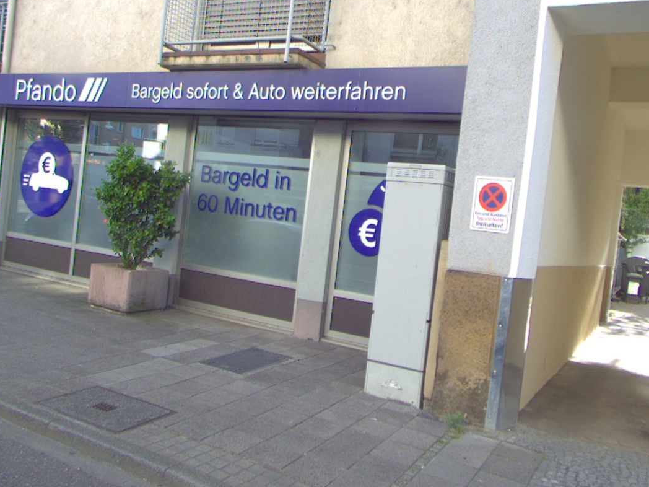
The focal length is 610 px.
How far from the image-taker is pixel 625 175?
13446 millimetres

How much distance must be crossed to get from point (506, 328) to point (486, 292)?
292 millimetres

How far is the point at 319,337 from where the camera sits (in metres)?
6.87

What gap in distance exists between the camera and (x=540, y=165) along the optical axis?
182 inches

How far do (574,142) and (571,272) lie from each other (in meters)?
1.62

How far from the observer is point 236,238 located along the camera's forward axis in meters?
7.73

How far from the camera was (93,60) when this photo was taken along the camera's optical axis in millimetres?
8811

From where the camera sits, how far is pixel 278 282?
23.8 feet

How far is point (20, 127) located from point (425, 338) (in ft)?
25.8

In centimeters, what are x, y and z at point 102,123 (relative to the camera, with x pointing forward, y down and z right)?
(1045, -197, -378)

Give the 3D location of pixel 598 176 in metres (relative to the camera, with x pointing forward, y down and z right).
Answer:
(8.94, -0.94, 4.04)

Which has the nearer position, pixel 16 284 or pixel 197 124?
pixel 197 124

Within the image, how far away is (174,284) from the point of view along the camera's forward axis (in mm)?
7984

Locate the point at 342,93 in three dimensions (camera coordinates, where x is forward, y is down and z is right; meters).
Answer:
(6.30, -1.48, 0.19)

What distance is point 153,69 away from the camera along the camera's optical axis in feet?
27.2

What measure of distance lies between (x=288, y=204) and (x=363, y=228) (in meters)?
0.99

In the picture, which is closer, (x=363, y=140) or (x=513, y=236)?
(x=513, y=236)

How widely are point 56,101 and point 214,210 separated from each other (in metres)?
2.72

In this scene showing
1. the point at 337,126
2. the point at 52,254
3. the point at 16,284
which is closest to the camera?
the point at 337,126

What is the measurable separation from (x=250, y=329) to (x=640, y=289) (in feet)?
53.1

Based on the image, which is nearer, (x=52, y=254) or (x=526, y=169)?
(x=526, y=169)

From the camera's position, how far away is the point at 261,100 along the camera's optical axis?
267 inches

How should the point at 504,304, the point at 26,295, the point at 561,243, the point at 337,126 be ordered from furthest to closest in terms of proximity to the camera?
the point at 26,295, the point at 337,126, the point at 561,243, the point at 504,304
